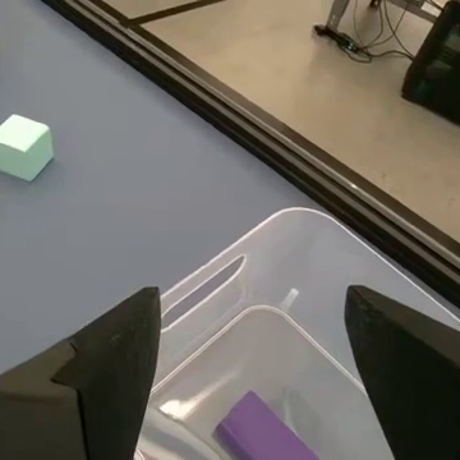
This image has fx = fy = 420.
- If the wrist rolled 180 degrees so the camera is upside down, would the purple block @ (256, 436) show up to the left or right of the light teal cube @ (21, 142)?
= left
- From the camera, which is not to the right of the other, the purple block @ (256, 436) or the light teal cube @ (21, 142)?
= the light teal cube
